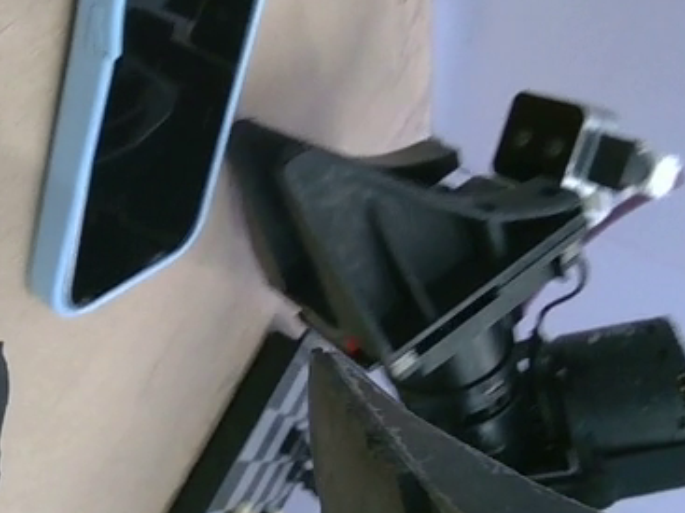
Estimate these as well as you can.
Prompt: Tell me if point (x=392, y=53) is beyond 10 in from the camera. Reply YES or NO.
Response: YES

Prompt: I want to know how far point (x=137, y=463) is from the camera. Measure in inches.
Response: It's about 14.8 in away.

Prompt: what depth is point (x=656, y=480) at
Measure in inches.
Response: Point (x=656, y=480) sits about 14.3 in away.

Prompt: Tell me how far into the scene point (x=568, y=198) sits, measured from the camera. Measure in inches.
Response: Maybe 12.5 in.

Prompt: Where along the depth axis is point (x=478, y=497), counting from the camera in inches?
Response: It's about 3.3 in away.

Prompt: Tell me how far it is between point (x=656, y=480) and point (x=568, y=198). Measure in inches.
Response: Approximately 5.2 in.

